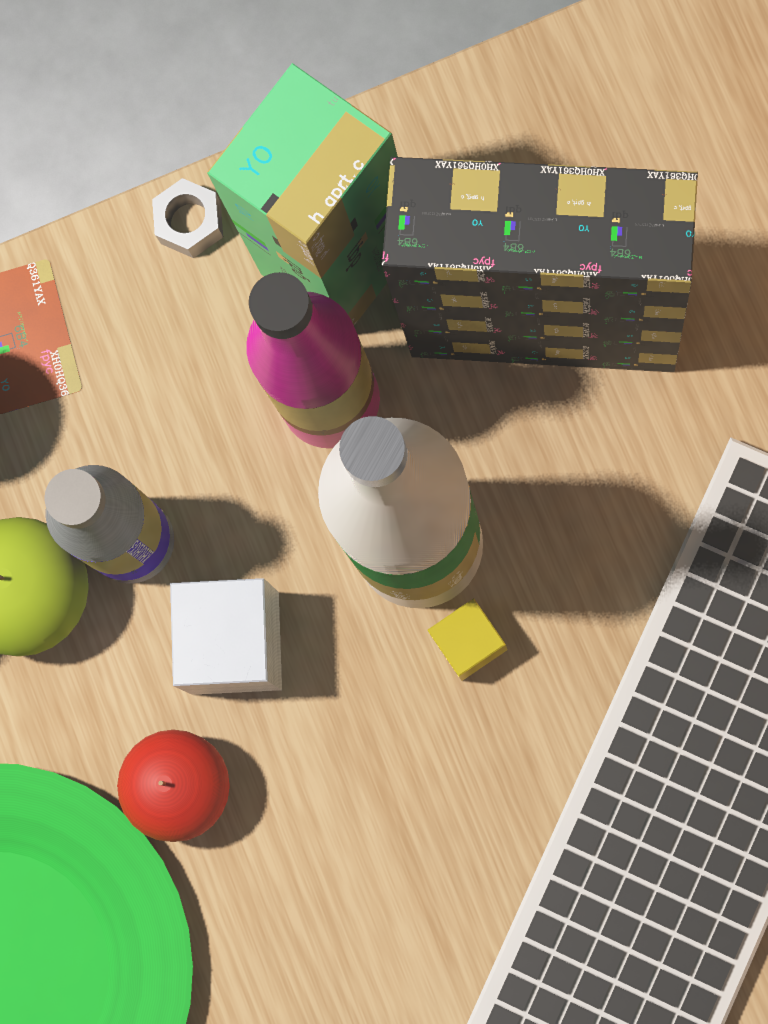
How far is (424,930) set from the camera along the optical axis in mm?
1272

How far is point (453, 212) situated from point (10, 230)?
118.1 centimetres

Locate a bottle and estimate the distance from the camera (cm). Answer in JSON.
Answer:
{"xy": [309, 360], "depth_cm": 115.5}

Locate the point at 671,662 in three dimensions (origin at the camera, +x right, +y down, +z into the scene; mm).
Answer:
(164, 86, 1267)

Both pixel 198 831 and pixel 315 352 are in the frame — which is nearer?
pixel 315 352

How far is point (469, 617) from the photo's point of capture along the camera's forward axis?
1.266 metres

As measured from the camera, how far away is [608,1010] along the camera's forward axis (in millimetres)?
1239

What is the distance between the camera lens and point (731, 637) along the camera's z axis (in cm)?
126.9

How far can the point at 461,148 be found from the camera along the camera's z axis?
52.93 inches

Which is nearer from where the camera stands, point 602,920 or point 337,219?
point 337,219

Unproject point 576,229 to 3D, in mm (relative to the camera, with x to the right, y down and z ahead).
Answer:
(97, -143, 1119)

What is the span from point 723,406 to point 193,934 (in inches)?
17.19

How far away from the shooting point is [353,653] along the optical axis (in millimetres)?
1301

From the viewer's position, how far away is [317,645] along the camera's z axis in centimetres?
130.4

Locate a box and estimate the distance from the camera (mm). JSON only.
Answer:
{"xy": [540, 262], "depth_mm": 1118}

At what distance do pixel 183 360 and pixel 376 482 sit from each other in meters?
0.353

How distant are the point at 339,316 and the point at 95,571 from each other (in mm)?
250

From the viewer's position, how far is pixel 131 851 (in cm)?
127.9
